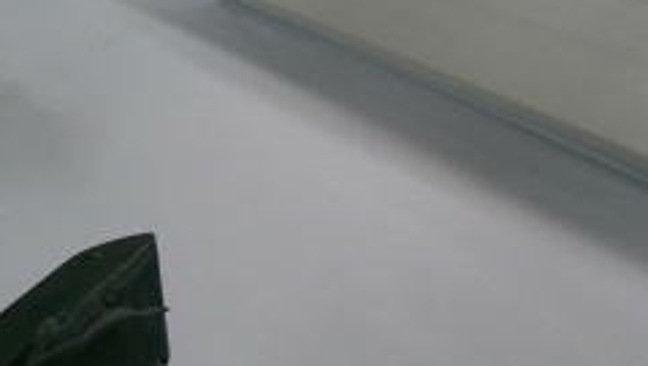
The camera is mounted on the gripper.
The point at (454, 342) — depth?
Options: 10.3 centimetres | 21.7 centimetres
21.7 centimetres

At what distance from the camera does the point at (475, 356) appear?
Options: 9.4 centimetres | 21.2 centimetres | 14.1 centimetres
21.2 centimetres

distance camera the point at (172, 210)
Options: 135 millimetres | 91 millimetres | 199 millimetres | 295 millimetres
295 millimetres

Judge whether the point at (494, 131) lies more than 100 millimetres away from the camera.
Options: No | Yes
Yes

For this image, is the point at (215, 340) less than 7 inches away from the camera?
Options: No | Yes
No

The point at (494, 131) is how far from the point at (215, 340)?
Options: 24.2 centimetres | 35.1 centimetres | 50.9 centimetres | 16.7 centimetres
16.7 centimetres

